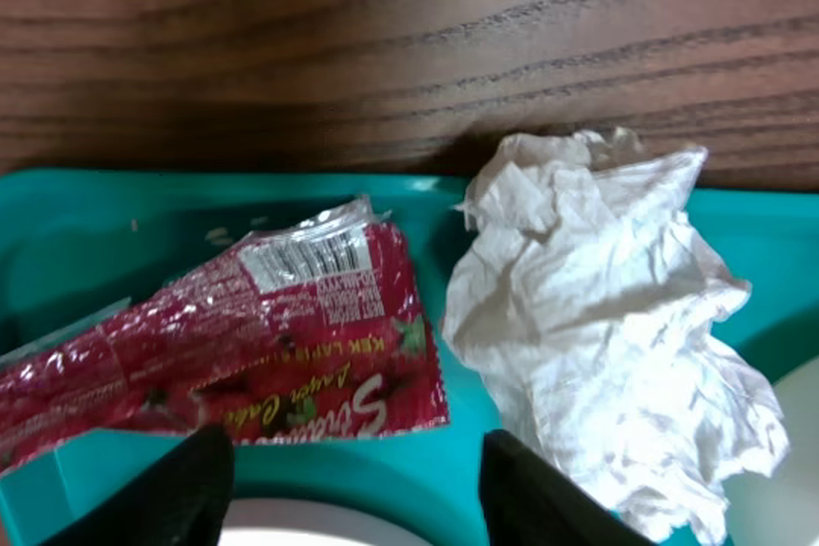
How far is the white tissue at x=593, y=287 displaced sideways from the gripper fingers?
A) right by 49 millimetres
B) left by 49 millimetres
A
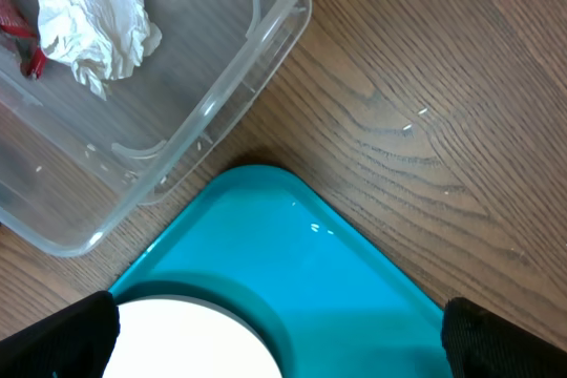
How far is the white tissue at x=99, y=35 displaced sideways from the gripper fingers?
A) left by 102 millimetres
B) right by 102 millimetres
A
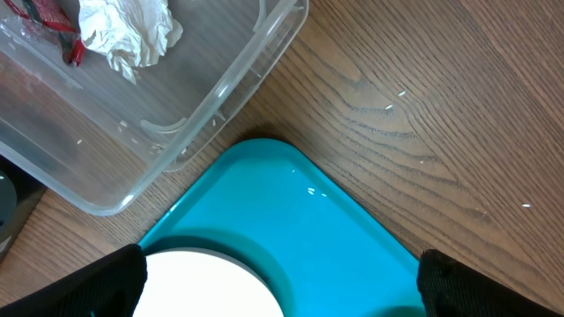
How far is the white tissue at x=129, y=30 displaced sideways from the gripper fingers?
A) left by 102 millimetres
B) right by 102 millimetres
A
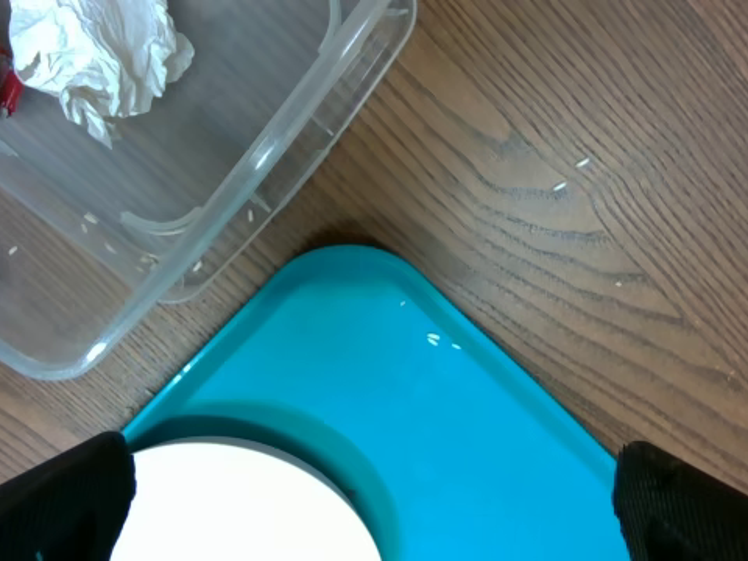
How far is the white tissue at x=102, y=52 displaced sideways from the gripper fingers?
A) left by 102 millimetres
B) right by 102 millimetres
A
